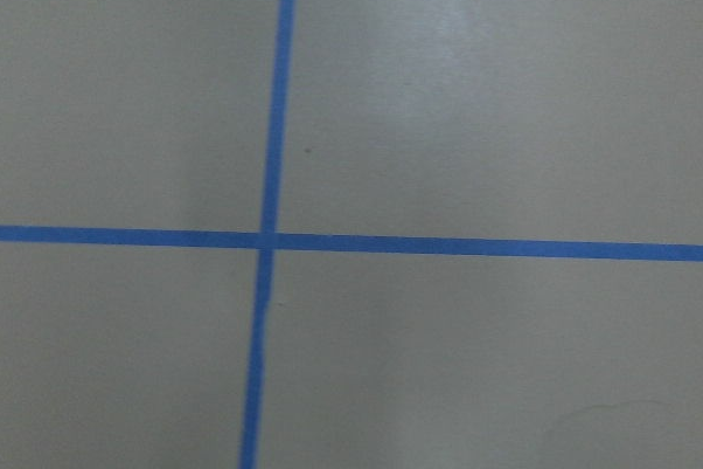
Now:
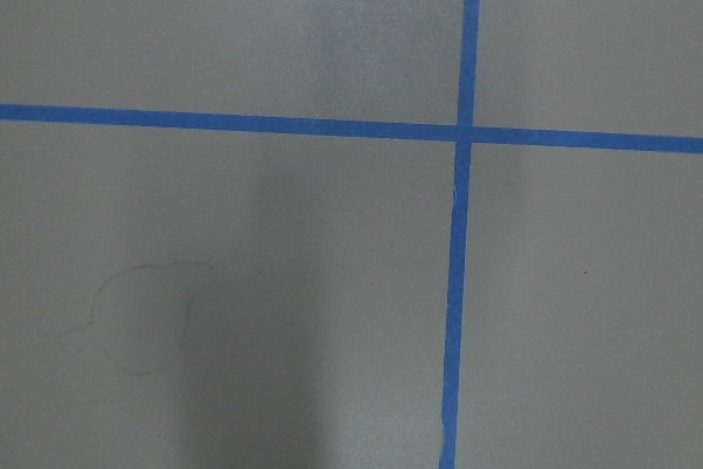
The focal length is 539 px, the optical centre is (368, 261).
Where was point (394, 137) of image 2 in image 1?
out of view
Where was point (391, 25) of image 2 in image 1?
out of view
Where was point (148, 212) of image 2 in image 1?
[621, 349]
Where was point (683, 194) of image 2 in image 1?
out of view
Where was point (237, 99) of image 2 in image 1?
out of view
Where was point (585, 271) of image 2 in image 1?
out of view
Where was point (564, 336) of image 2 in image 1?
out of view
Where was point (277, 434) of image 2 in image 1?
out of view
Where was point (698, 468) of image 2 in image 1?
out of view
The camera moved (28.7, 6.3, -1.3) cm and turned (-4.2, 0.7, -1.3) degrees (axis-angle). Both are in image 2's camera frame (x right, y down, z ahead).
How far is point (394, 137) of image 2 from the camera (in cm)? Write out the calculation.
Match in image 1: out of view, so can't triangulate
Depth: about 34.4 cm
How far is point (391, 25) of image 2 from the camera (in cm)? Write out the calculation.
Match in image 1: out of view, so can't triangulate
Depth: about 34.3 cm
